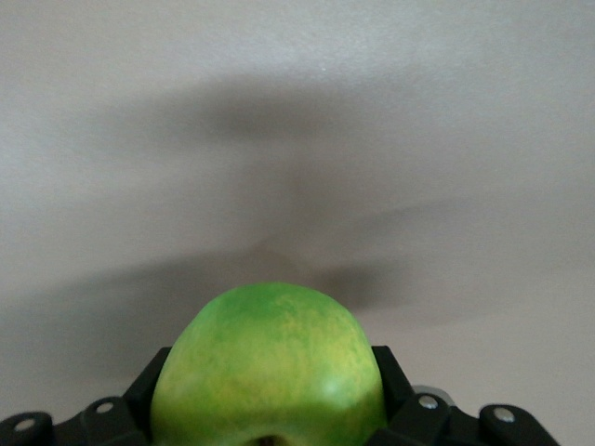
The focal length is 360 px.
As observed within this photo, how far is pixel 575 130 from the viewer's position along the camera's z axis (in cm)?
17.7

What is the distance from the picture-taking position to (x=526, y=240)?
197 millimetres

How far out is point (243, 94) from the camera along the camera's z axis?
0.176 m

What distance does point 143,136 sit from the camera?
184mm

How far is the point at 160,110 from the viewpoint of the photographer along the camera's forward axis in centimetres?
17.9

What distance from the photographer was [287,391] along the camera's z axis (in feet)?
0.339

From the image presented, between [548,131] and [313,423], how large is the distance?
17.4cm

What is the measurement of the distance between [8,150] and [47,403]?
6.89 inches

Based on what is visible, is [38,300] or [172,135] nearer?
[172,135]

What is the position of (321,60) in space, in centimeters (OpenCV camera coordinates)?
(1.0, -7.7, 16.9)

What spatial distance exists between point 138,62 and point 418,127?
0.461 ft

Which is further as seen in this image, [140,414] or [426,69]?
[426,69]

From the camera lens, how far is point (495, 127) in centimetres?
17.7

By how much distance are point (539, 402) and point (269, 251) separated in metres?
0.205

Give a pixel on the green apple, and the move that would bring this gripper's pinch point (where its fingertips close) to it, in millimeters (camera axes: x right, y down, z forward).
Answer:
(268,367), offset (2, -18, -59)

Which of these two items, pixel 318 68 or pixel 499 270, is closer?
pixel 318 68

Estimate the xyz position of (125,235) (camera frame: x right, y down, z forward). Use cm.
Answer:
(-9.9, 0.6, 20.3)

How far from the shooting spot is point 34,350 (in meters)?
0.233
